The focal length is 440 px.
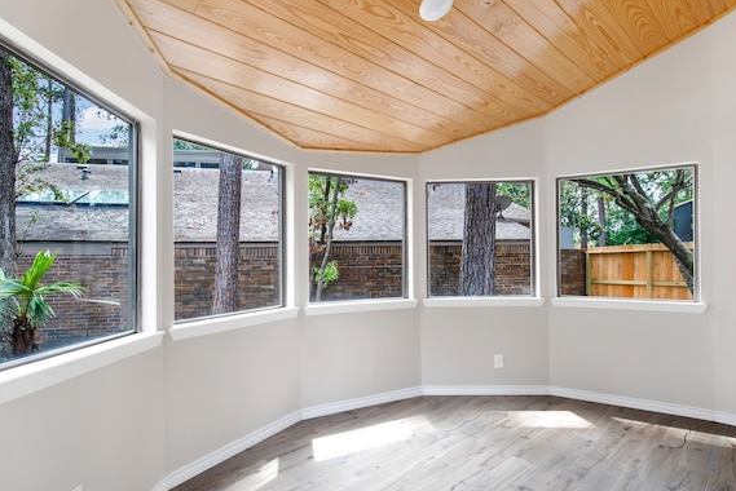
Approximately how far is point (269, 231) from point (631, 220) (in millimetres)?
2823

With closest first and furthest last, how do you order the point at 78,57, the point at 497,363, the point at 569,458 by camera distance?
1. the point at 78,57
2. the point at 569,458
3. the point at 497,363

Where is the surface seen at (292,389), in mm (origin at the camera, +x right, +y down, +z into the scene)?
(-540, 1039, 3168)

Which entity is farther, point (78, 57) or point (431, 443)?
point (431, 443)

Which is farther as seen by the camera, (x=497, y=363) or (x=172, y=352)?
(x=497, y=363)

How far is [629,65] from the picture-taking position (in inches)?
127

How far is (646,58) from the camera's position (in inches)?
126

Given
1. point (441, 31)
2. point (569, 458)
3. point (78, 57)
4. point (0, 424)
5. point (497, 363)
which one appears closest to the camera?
point (0, 424)

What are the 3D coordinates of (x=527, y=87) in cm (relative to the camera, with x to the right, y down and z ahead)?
(110, -109, 305)

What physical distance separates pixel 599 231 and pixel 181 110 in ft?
10.6

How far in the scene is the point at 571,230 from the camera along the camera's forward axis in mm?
3722

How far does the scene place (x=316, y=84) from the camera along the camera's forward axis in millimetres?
2452

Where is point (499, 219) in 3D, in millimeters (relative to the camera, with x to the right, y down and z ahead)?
(1158, -232, 3863)

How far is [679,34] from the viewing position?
3.01m

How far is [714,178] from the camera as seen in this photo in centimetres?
311

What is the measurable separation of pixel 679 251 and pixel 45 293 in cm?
390

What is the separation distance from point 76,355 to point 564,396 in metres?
3.49

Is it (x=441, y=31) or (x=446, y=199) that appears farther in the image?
(x=446, y=199)

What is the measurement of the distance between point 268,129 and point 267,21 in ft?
3.69

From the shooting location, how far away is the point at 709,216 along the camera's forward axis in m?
3.14

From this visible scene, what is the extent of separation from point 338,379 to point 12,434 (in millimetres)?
2283

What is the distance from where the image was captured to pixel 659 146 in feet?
10.8

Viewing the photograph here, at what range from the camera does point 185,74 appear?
7.58 feet
